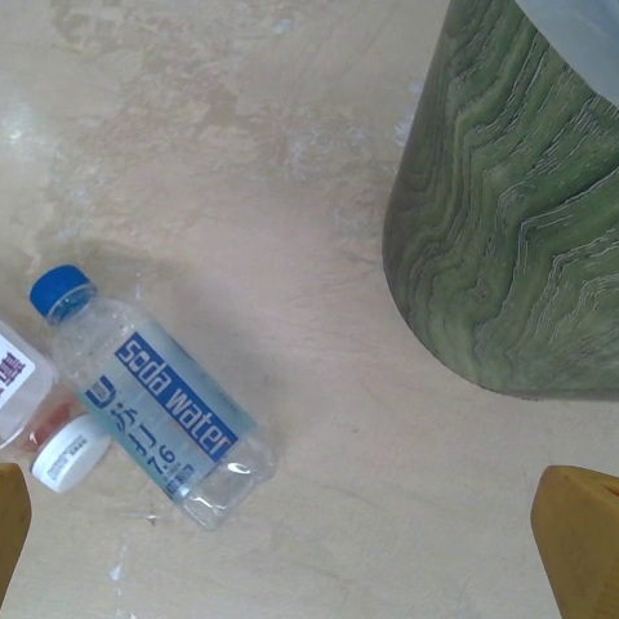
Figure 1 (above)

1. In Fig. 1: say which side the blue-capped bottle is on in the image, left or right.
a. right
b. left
b
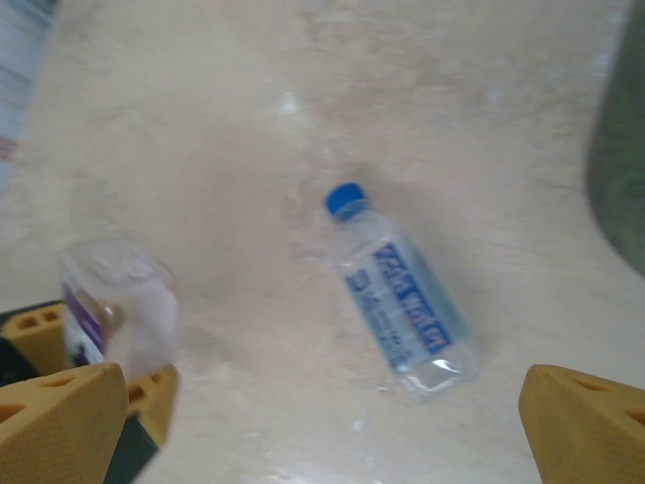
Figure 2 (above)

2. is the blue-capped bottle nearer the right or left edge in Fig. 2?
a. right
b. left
a
